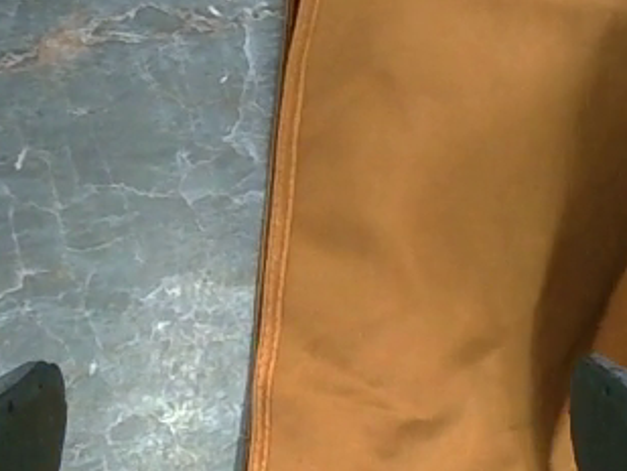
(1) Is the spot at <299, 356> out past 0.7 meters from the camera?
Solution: no
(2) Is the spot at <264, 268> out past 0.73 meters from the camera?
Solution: no
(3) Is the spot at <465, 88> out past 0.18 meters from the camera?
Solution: yes
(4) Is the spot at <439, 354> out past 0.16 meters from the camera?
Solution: yes
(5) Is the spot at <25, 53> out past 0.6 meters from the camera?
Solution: no
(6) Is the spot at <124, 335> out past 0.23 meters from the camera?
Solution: yes
